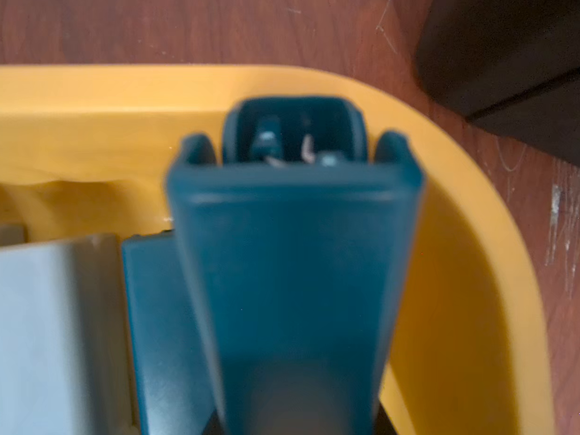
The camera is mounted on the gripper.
spatial distance point column 179, row 18 to point column 514, row 82 (centimeters): 12
spatial distance point column 291, row 49 to point column 71, row 388 (centimeters): 13
spatial distance point column 89, row 261 to point column 74, row 333 (centimeters): 2
point column 71, row 388 observed depth (centimeters): 9
distance from camera to point column 89, row 261 (centimeters): 10
point column 74, row 333 vs point column 555, row 158 farther: point column 555, row 158
